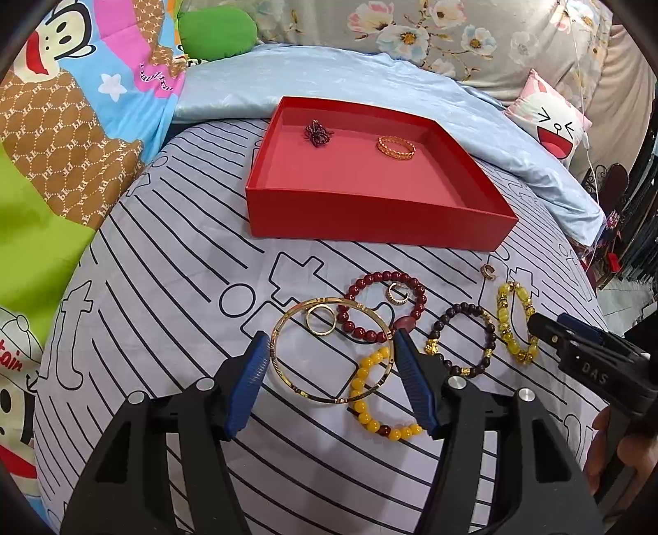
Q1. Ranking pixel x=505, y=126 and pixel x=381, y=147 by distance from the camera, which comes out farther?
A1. pixel x=505, y=126

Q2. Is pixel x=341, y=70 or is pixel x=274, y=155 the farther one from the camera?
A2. pixel x=341, y=70

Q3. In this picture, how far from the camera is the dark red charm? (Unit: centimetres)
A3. 30.2 centimeters

